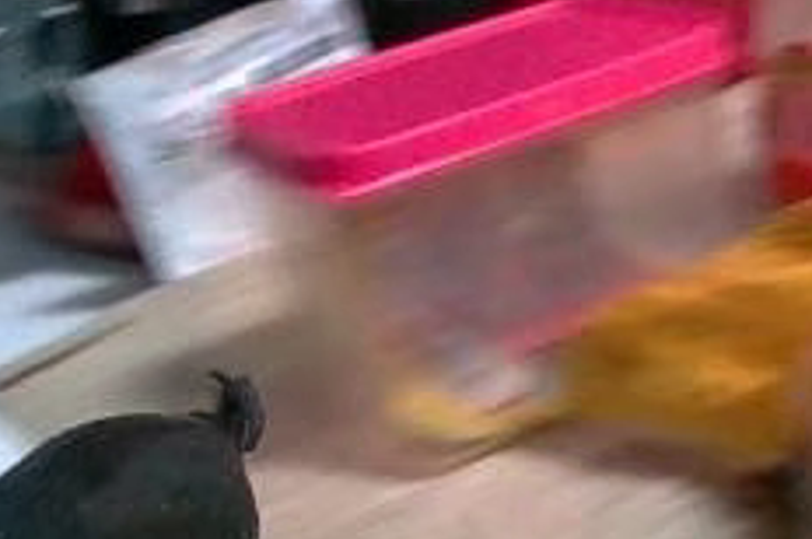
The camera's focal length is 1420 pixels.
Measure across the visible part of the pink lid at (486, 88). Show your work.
Physical span ~ 9.2 cm
Opposite edges: (253, 160), (722, 16)
Span in the image = sqrt((722 - 253)**2 + (160 - 16)**2) = 491 px
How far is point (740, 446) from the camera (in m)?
0.230
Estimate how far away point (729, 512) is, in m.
0.234
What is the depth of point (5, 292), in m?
0.394
